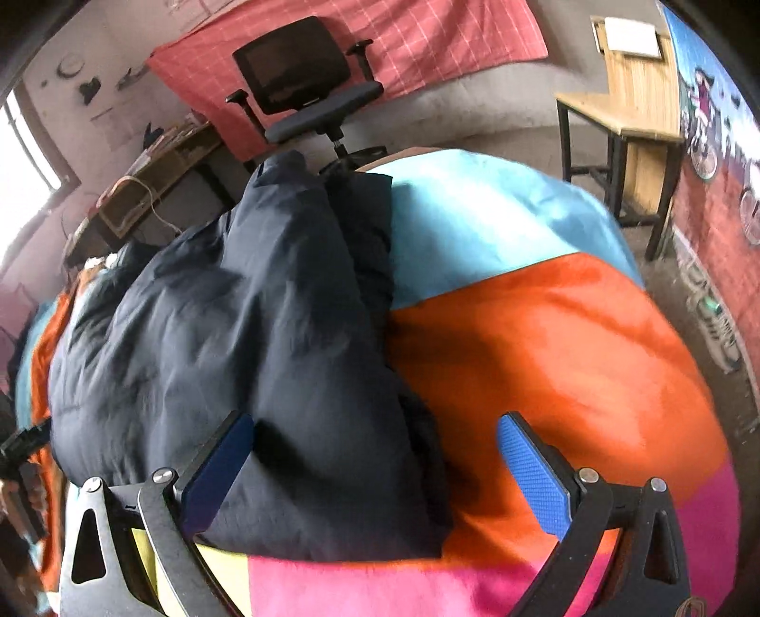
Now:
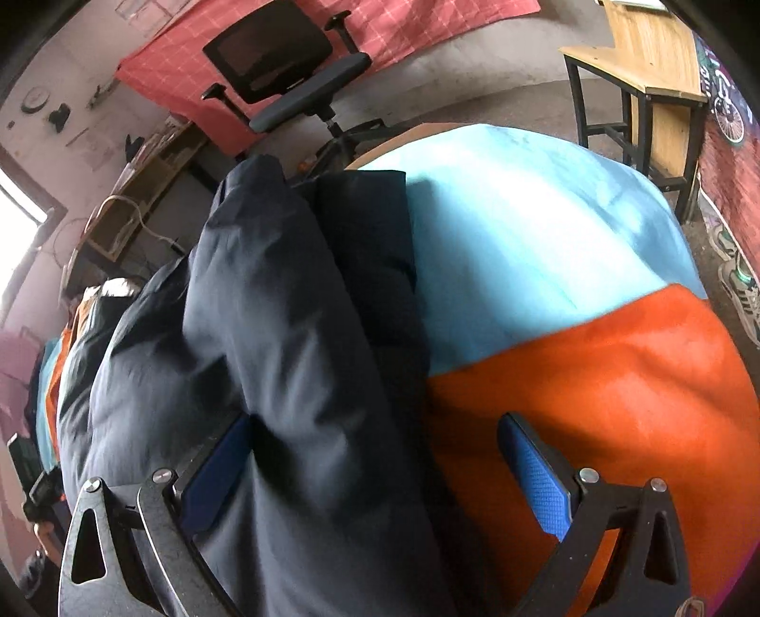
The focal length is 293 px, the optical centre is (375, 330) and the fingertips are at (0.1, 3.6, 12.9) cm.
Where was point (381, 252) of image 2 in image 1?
[367, 222]
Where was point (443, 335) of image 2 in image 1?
[405, 282]
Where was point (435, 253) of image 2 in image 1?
[406, 231]
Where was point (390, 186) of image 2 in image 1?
[380, 184]
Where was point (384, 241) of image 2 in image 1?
[372, 218]
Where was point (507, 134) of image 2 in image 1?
[473, 157]
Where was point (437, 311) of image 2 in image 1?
[403, 267]
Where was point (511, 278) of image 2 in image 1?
[457, 245]
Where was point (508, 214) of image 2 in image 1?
[460, 206]
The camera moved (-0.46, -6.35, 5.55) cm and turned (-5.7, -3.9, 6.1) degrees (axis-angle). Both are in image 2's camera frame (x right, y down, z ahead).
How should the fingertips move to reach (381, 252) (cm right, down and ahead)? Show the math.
In image 1: (367, 222)
Lens distortion: too large to triangulate
Estimated depth ~ 15.3 cm
Right of the camera = (x - centre x) * depth / focal length = (381 - 375) * 15.3 / 293 = 0.3 cm
Down from the camera = (y - centre y) * depth / focal length = (252 - 330) * 15.3 / 293 = -4.1 cm
Offset = (right, down, depth) - fingertips = (0.3, -4.1, 15.3) - (0.1, 3.6, 12.9) = (0.2, -7.7, 2.4) cm
Is that point where the fingertips would close? no
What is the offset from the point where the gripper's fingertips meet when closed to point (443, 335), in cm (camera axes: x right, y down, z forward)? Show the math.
In image 1: (405, 282)
Lens distortion: small
With the camera's turn undone = (405, 282) rotated by (5.7, 3.9, -6.1) degrees = (419, 247)
Shift in y = 247 - 335 = -88 px
Pixels from centre = 247 - 330 = -83 px
Depth = (focal length * move down - pixels from centre * move ahead) / shift = (293 * (-6.35) - (-83) * 5.55) / (-88) = (-1860.55 - (-460.65)) / (-88) = -1399.9 / (-88) = 15.9 cm
Right of the camera = (x - centre x) * depth / focal length = (443 - 375) * 15.9 / 293 = 3.7 cm
Down from the camera = (y - centre y) * depth / focal length = (335 - 330) * 15.9 / 293 = 0.3 cm
Offset = (right, down, depth) - fingertips = (3.7, 0.3, 15.9) - (0.1, 3.6, 12.9) = (3.6, -3.3, 3.0) cm
Is that point where the fingertips would close? no
